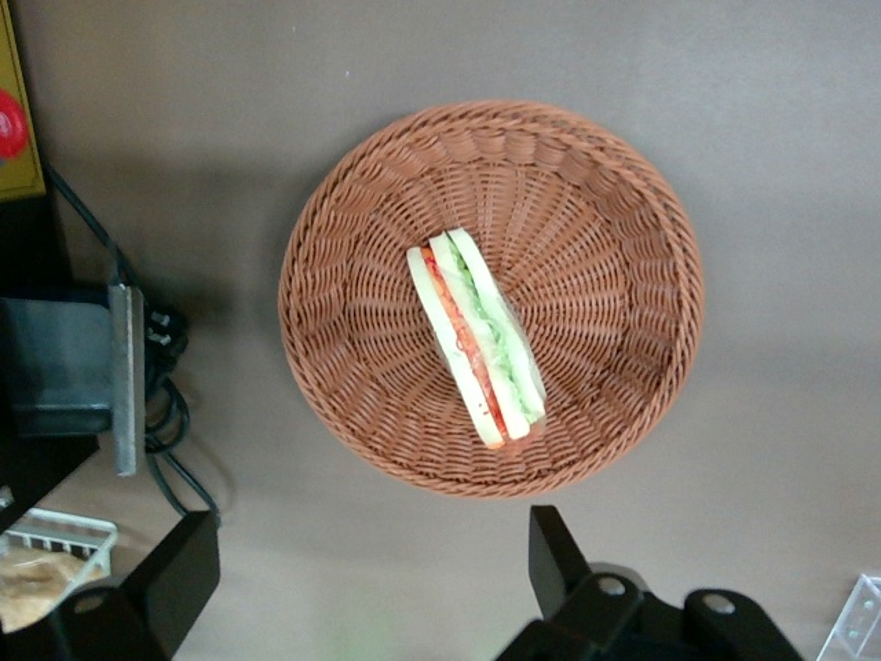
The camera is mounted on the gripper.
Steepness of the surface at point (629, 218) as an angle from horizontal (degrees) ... 62°
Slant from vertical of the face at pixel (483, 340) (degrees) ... 39°
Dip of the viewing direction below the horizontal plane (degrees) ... 68°
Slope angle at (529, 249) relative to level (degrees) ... 8°
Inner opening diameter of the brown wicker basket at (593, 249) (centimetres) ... 27.4 centimetres
